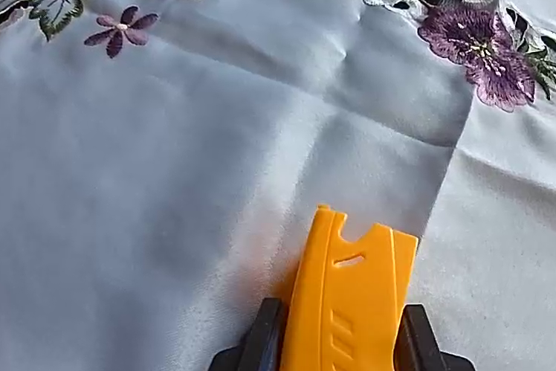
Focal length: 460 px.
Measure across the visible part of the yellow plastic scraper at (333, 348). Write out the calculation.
Real span ≈ 2.5 cm
Edge pixels: (283, 346), (392, 352)
Span in the image = sqrt((392 - 283)^2 + (352 - 346)^2) = 109 px
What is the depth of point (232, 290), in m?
0.122
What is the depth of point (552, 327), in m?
0.135
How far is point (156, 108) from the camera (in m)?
0.144
